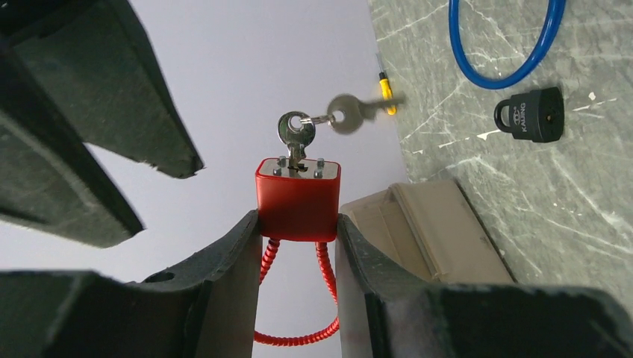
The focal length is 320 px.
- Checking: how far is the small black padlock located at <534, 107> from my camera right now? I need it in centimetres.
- About 33.6 centimetres.
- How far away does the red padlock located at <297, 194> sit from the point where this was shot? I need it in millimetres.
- About 127 millimetres.
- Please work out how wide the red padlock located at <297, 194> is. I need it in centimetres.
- About 3.2 centimetres.
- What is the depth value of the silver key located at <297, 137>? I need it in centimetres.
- About 12.5 centimetres.
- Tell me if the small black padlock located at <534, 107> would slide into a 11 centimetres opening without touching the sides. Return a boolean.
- True
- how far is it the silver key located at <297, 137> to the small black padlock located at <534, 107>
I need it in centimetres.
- About 32.3 centimetres.
